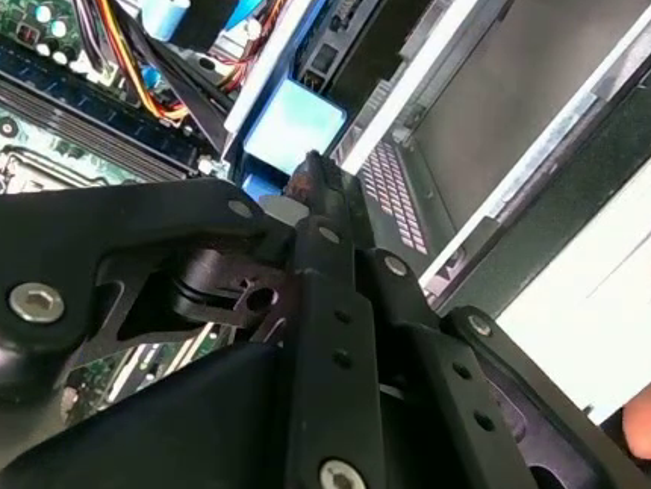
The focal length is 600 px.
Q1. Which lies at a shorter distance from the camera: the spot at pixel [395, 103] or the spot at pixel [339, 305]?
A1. the spot at pixel [339, 305]

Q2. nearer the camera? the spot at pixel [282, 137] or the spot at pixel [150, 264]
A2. the spot at pixel [150, 264]

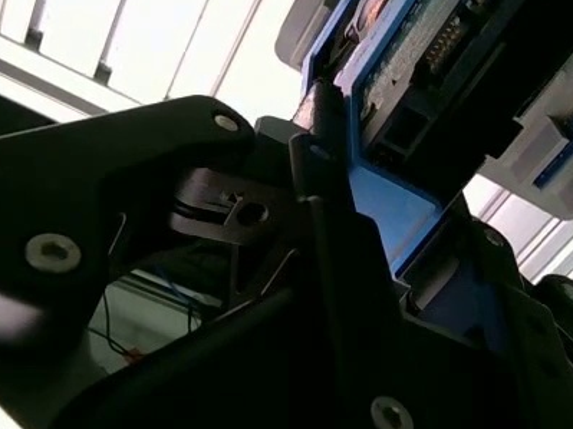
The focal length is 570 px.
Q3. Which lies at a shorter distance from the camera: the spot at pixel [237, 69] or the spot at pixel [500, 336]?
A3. the spot at pixel [500, 336]

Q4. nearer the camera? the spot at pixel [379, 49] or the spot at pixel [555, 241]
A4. the spot at pixel [379, 49]

